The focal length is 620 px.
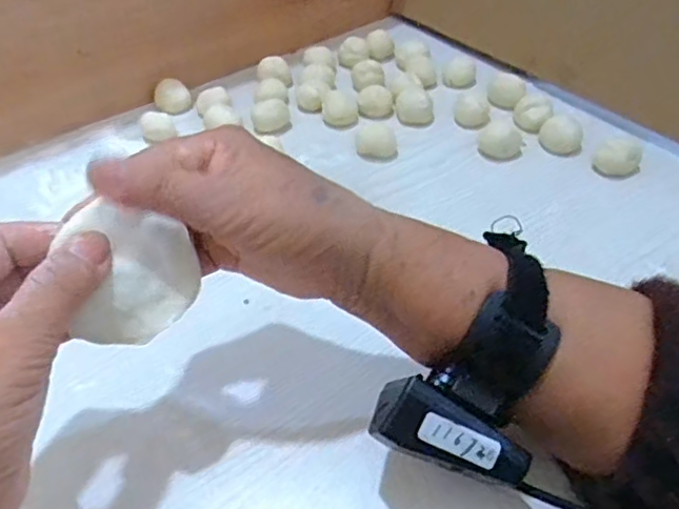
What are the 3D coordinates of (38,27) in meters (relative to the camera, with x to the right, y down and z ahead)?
(-0.229, -0.173, 0.471)

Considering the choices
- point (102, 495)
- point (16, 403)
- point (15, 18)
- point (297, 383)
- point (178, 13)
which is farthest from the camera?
point (178, 13)

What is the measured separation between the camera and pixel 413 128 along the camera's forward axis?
1.690 feet

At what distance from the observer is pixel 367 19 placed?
0.643 metres

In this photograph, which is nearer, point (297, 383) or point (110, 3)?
point (297, 383)

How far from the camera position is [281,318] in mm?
391

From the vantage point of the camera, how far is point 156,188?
250 millimetres

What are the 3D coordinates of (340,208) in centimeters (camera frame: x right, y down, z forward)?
(0.0, -2.0, 27.3)

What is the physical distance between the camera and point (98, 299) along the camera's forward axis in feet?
0.855

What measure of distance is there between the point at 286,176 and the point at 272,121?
26.0 centimetres

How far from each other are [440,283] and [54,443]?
222 millimetres

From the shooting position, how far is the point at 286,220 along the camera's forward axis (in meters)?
0.262

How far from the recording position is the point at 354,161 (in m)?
0.497

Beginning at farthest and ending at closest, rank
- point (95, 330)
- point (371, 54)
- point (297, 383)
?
point (371, 54), point (297, 383), point (95, 330)

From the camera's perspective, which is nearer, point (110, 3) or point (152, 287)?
point (152, 287)

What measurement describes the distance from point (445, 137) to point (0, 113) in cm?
35.4

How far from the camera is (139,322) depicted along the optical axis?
10.58 inches

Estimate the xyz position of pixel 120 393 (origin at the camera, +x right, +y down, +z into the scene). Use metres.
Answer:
(-0.125, 0.079, 0.352)

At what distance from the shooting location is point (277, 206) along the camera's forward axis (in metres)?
0.260

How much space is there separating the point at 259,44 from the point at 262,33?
0.035ft

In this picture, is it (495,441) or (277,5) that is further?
(277,5)

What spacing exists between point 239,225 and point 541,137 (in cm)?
33.6

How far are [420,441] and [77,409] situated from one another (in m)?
0.193
